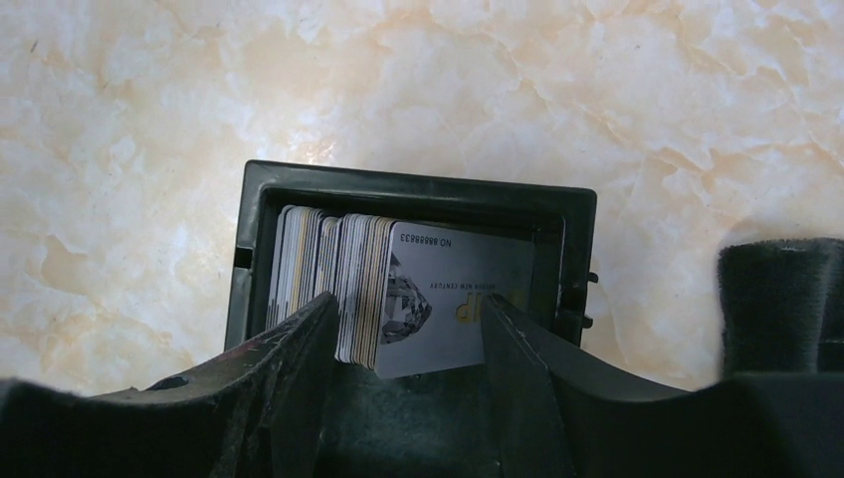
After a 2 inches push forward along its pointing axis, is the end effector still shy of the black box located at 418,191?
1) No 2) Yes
1
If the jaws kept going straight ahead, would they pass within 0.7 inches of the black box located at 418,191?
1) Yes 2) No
2
